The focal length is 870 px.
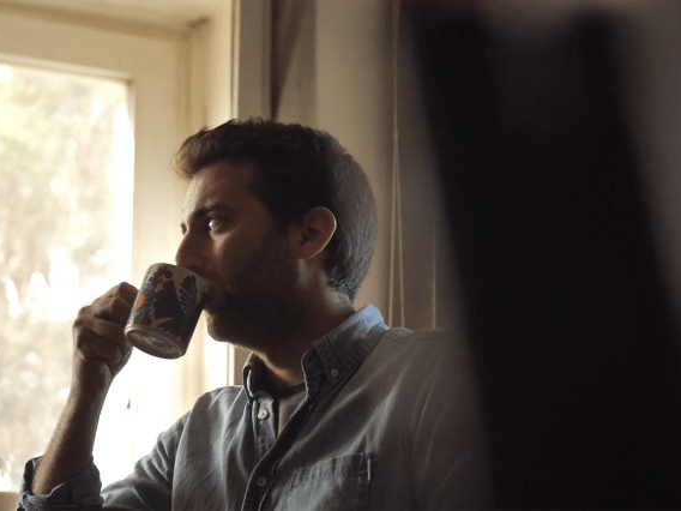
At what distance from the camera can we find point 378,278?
1.82 meters

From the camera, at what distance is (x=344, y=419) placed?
1213 millimetres

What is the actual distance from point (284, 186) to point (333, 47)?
23.6 inches

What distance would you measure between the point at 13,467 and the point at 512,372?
1.36 m

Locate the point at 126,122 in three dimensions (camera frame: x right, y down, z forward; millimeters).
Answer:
(-491, -304, 1972)

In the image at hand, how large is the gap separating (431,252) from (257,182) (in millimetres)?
454

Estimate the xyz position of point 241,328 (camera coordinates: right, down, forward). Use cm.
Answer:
(-15, 11, 134)

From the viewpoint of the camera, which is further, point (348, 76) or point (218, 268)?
point (348, 76)

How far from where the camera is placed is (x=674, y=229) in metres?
0.82

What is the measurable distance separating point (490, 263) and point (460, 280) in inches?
16.5

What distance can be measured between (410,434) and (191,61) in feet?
4.01

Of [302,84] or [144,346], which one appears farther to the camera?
[302,84]

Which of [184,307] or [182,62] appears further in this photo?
[182,62]

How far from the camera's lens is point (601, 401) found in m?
0.67

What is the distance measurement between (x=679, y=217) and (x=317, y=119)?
111 cm

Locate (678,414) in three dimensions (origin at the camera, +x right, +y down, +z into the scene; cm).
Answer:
(25, 12, 66)

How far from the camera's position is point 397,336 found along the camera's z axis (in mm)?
1328

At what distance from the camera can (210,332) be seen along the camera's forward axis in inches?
53.4

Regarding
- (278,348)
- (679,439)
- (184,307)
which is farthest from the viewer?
(278,348)

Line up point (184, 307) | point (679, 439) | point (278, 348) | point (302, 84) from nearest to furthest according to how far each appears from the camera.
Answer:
point (679, 439) → point (184, 307) → point (278, 348) → point (302, 84)

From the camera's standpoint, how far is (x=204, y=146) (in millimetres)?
1468

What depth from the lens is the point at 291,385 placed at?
1356mm

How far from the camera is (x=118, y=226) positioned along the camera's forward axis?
1.95 m
